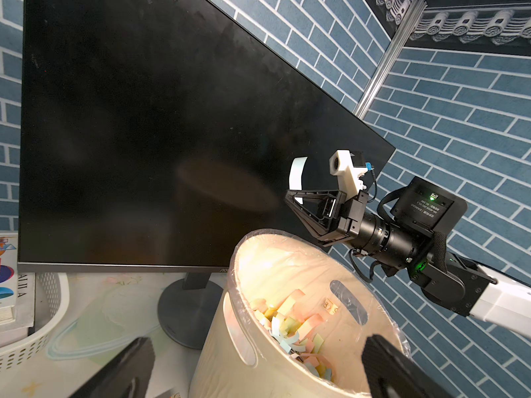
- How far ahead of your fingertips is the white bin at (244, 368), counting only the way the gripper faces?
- About 8.8 centimeters.
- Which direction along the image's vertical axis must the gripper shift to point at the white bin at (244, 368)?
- Needs to go down.
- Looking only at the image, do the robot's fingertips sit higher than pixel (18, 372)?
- Yes.
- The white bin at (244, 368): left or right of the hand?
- Left, that's it.
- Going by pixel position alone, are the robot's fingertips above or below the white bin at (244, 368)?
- In the frame, the robot's fingertips are above the white bin at (244, 368).
